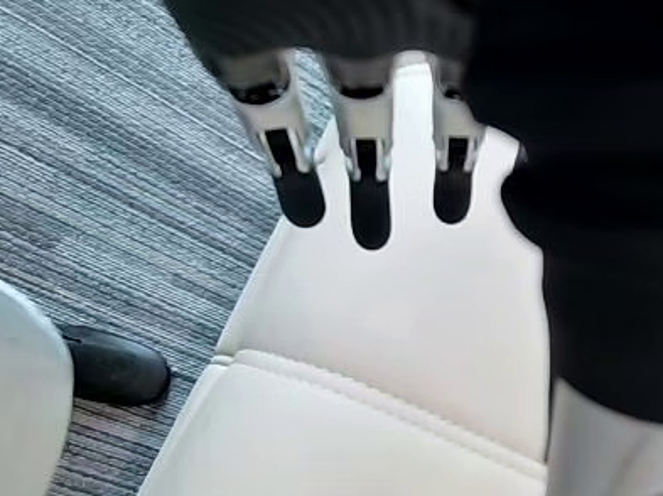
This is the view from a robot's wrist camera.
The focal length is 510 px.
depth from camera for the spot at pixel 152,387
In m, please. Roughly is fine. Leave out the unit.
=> 0.56
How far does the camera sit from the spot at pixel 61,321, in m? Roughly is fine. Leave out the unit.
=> 0.57
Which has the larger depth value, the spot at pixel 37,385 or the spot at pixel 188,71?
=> spot at pixel 188,71
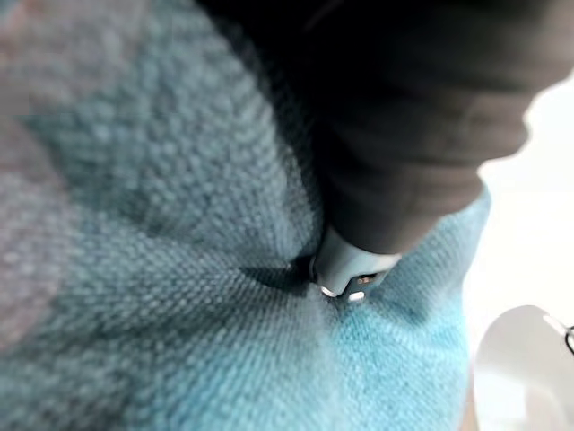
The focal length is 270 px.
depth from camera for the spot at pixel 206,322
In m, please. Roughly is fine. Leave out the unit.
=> 0.07
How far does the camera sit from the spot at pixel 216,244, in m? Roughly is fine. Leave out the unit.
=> 0.07
